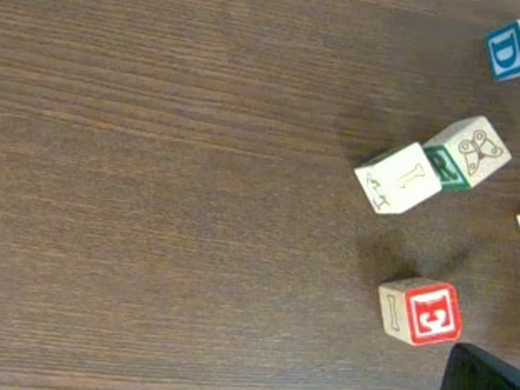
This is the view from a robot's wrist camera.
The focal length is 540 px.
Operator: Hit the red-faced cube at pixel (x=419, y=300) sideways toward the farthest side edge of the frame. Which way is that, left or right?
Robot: Left.
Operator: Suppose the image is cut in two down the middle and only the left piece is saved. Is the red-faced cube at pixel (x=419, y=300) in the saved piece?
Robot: No.
